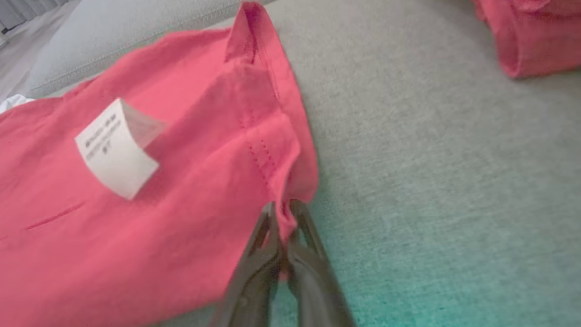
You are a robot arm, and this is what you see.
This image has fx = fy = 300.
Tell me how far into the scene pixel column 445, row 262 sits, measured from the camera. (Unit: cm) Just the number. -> 10
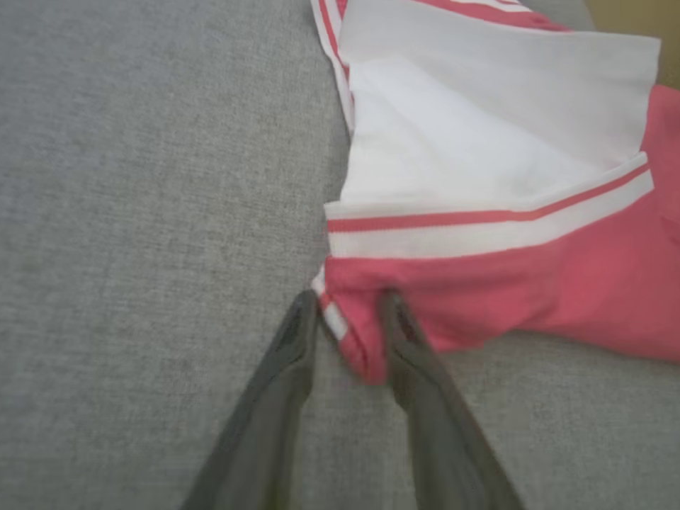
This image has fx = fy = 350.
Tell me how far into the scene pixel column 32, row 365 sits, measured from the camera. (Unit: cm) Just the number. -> 8
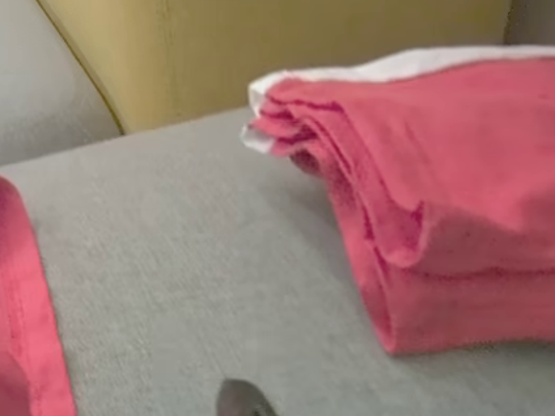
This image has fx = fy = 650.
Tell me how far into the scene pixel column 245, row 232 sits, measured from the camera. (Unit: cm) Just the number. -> 28
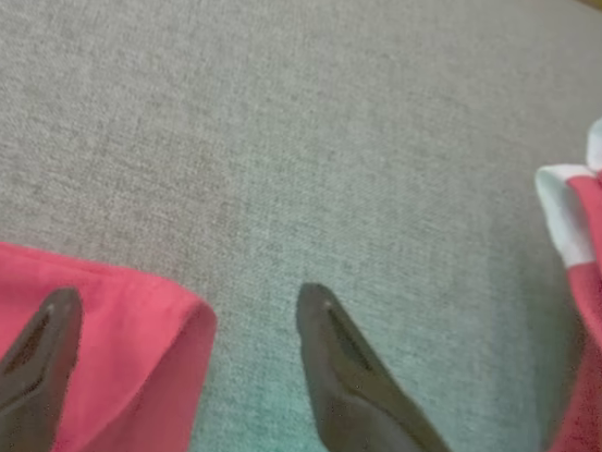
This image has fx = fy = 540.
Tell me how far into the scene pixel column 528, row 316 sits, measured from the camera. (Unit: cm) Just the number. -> 17
